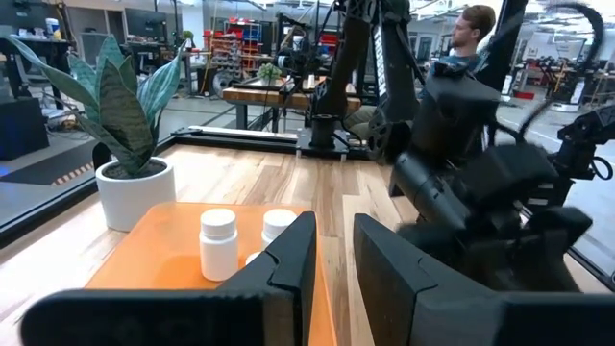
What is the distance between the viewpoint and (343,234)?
44.4cm

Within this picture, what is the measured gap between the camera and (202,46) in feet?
14.35

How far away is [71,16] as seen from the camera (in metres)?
3.79

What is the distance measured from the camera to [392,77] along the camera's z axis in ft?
1.26

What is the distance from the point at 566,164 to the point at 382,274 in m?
0.85

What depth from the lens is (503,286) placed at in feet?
0.71

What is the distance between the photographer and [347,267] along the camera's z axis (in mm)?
379

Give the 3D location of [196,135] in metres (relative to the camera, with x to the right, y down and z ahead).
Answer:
(-0.292, -0.104, 0.798)

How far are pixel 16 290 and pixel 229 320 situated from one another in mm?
405

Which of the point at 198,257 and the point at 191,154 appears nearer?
the point at 198,257

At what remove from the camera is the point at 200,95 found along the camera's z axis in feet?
14.66

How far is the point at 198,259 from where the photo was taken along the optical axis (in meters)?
0.37

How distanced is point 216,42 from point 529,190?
4.52m

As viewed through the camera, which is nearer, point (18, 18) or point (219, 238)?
point (219, 238)

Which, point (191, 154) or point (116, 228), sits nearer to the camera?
point (116, 228)

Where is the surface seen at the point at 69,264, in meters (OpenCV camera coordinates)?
(-0.271, 0.101, 0.347)

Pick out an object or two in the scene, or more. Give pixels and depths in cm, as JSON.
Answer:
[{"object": "plant pot", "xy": [135, 192], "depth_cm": 39.5}]

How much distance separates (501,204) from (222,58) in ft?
14.57
